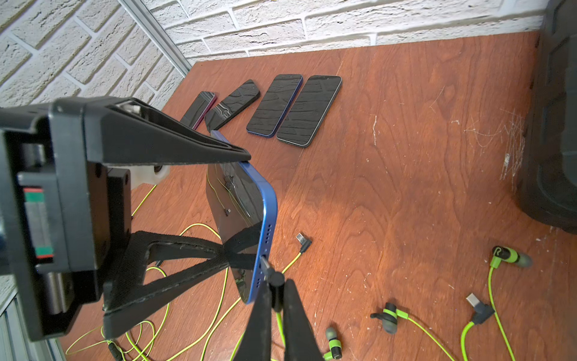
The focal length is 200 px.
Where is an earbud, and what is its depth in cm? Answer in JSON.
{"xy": [503, 253], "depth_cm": 18.2}
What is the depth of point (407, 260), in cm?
21.8
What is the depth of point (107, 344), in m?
0.320
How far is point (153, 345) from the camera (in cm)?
29.0
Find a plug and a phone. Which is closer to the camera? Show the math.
Plug: pixel (483, 310), depth ≈ 17.6 cm
Phone: pixel (297, 131), depth ≈ 35.4 cm
Comparison: 17.6 < 35.4
Closer: plug
